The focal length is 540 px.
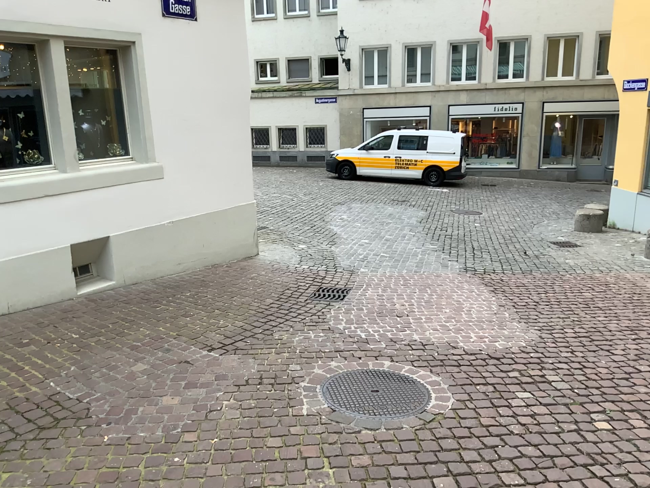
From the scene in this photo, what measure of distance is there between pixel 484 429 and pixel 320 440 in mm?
932

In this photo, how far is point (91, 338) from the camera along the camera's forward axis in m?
4.36

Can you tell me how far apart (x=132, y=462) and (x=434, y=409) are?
68.1 inches

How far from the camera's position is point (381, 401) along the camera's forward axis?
132 inches

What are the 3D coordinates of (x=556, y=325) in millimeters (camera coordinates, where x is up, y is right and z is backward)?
(-722, 2110, -4812)

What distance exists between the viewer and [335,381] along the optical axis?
3648 mm

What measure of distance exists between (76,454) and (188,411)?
65cm

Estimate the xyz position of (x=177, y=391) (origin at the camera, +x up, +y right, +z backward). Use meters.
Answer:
(-0.94, -0.91, -3.46)

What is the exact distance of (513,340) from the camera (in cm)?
445

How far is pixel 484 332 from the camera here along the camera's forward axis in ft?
15.2

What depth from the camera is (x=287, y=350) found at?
4.16 meters

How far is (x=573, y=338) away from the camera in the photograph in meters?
4.50

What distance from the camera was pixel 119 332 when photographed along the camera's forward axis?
14.7 feet

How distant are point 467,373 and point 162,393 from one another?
6.79 ft

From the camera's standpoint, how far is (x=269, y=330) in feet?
15.1

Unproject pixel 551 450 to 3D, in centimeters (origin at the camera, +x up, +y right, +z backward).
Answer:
(-108, 121, -282)
